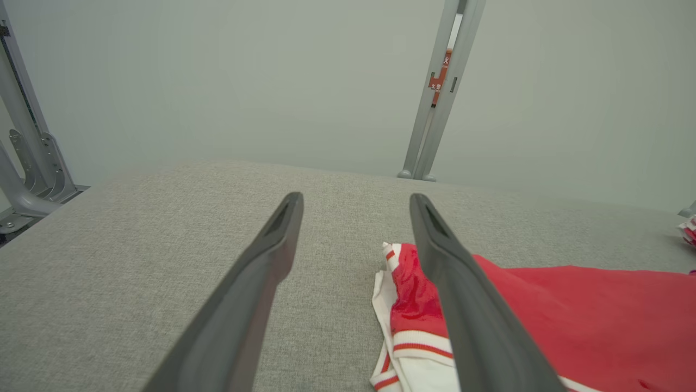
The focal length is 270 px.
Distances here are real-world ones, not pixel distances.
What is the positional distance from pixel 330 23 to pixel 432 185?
418mm

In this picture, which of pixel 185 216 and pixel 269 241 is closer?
pixel 269 241

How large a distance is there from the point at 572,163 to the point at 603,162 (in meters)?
0.095

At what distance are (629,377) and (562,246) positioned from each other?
167 mm

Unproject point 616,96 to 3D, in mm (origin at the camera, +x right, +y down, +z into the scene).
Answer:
(677, -231, 639)

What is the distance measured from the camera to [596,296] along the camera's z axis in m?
0.232

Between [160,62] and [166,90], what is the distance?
0.202 ft

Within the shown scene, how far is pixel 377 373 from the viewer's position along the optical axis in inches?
6.91

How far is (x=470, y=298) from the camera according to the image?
0.215 feet

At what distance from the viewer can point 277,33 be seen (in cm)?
57.8

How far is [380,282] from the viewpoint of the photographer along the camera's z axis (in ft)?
0.774

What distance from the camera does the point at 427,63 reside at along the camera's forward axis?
61.4cm

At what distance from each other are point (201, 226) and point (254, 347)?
24.4 cm

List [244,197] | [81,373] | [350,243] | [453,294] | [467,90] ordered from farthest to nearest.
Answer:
[467,90] > [244,197] > [350,243] > [81,373] > [453,294]

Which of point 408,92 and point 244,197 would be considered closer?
point 244,197

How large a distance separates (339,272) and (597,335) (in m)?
0.210

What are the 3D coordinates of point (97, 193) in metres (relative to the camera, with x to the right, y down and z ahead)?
(-0.309, 0.007, 0.315)

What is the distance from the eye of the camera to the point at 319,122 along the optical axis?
2.237 feet

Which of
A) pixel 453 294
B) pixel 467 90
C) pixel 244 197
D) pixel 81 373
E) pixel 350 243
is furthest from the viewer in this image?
pixel 467 90

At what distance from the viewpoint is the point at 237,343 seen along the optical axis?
5.8cm

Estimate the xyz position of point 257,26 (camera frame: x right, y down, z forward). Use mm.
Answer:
(-197, -349, 570)

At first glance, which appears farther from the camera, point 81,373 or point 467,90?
point 467,90

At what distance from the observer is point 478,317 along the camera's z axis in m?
0.062
